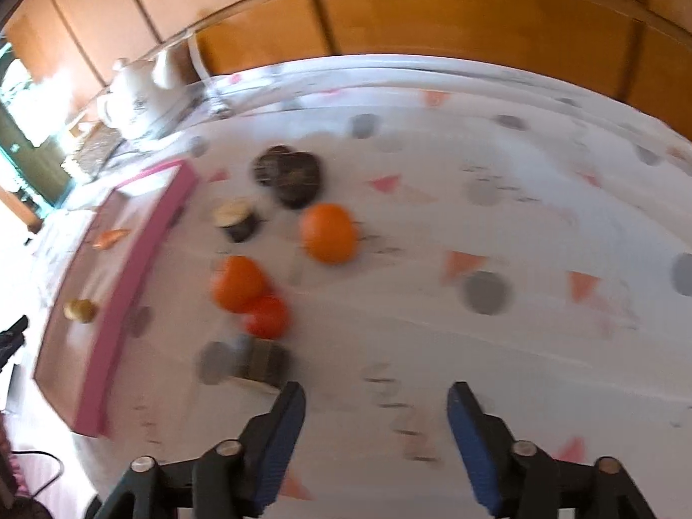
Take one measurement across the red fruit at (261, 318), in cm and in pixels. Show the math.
True size ≈ 3.0 cm
Opposite edges: (243, 318), (291, 318)
Size in the image = 291 - 243 = 48 px
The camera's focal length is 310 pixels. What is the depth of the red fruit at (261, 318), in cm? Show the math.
Distance = focal length · true size / size in the image = 310 · 3.0 / 48 = 19.4 cm
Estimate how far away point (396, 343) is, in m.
0.182
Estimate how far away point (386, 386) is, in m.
0.172
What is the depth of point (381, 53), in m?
0.310
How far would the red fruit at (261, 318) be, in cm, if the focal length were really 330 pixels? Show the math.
Distance = focal length · true size / size in the image = 330 · 3.0 / 48 = 20.6 cm
